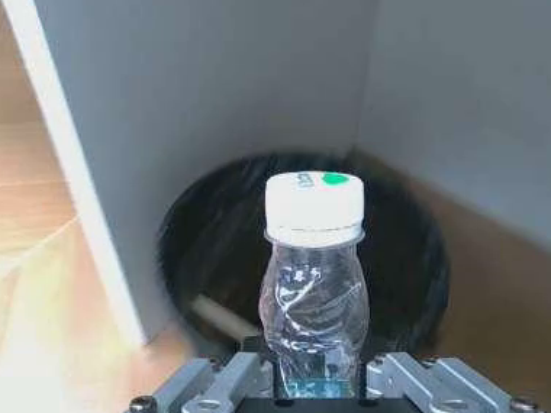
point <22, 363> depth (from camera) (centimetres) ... 74
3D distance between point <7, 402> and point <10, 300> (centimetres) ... 15
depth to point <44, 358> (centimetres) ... 74
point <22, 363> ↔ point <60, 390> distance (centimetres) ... 7
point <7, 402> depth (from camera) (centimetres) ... 70
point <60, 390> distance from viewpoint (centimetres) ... 71
